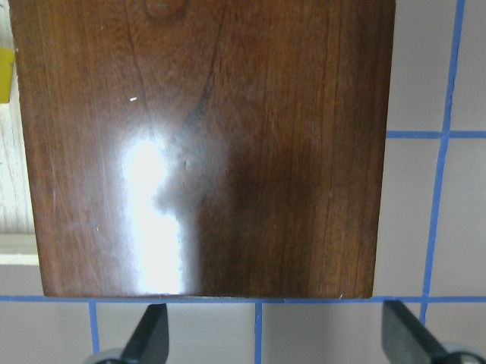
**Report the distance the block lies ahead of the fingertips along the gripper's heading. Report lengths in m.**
0.175 m

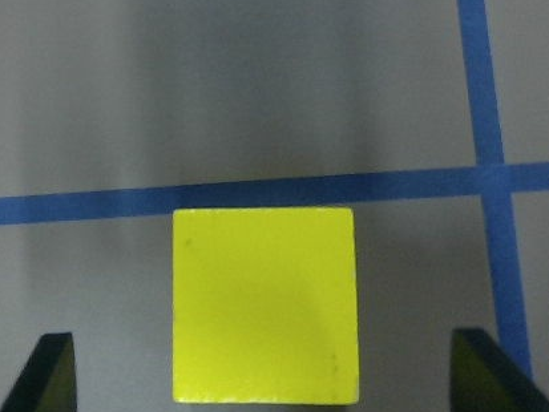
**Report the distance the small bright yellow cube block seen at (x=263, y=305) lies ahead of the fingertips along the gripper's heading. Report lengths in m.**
0.008 m

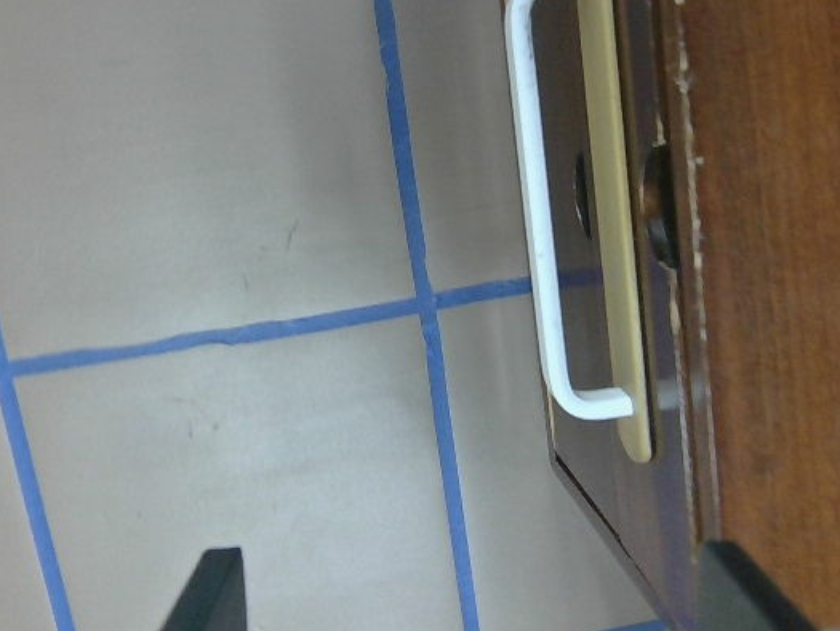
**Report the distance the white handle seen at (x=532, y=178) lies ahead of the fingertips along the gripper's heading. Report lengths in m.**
0.122 m

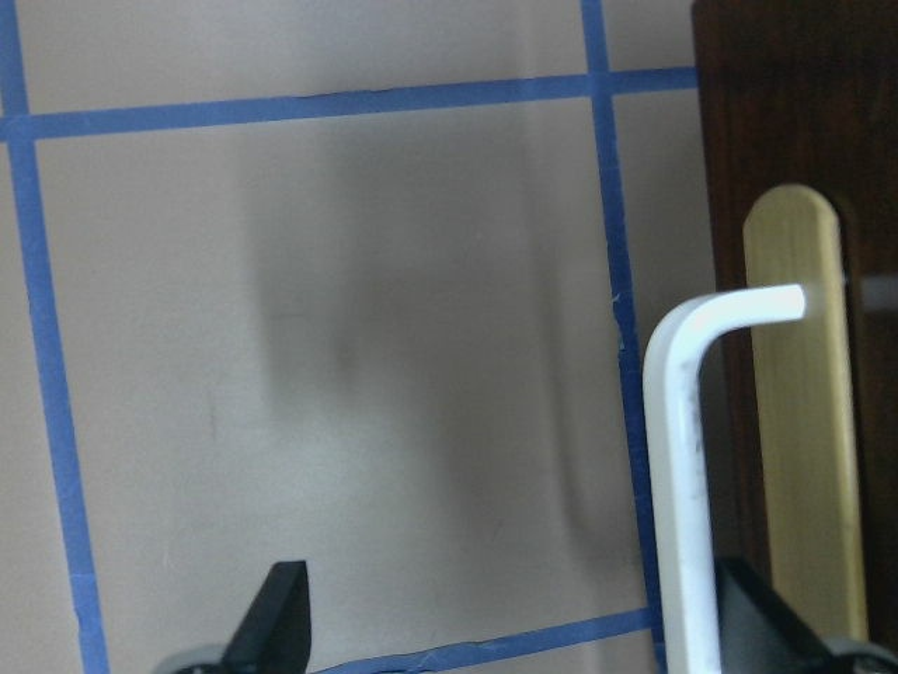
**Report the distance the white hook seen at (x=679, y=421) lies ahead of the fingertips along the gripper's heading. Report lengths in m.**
0.008 m

